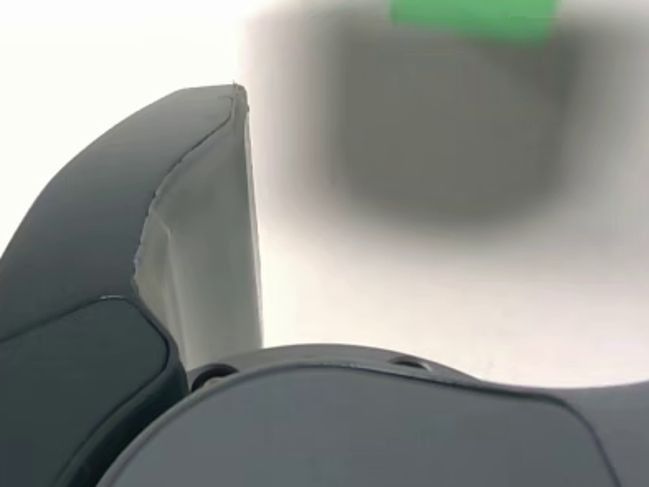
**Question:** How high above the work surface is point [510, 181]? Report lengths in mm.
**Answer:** 0 mm

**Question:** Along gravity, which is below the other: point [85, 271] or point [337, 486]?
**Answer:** point [85, 271]

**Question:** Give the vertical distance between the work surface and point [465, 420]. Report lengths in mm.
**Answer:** 166 mm

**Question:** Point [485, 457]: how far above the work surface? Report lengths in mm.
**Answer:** 169 mm

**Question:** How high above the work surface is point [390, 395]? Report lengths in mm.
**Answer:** 164 mm

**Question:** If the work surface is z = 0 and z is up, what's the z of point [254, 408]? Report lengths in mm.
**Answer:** 167 mm

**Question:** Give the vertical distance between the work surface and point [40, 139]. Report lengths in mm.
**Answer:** 0 mm

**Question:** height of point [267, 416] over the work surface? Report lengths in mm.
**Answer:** 167 mm

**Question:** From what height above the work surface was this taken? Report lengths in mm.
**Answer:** 206 mm

